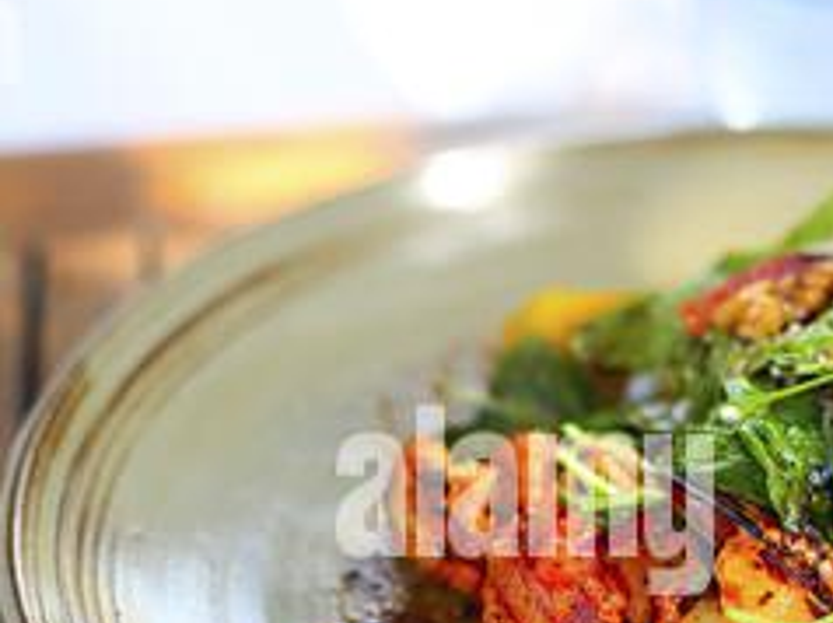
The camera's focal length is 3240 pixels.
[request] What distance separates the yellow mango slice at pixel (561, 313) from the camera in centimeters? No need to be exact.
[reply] 73 centimeters
